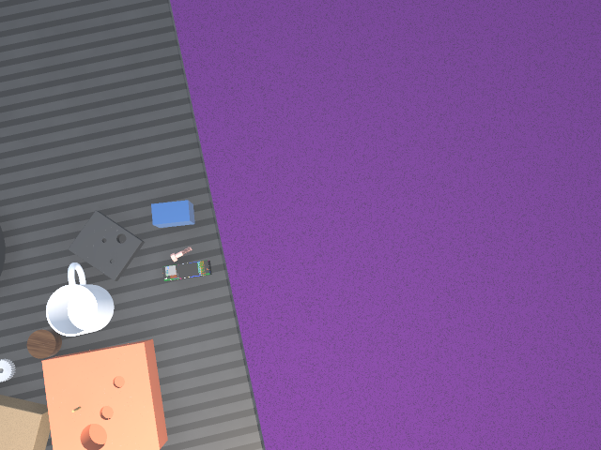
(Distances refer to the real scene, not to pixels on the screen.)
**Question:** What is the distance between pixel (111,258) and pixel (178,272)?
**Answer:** 0.117 m

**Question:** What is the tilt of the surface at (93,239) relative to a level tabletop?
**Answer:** 0 degrees

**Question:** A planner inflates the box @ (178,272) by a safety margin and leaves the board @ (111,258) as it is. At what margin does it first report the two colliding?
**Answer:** 0.054 m

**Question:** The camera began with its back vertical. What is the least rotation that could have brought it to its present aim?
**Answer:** 84 degrees

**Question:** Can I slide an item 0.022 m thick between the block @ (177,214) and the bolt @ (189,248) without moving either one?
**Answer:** yes

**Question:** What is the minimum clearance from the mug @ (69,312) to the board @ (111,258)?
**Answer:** 0.012 m

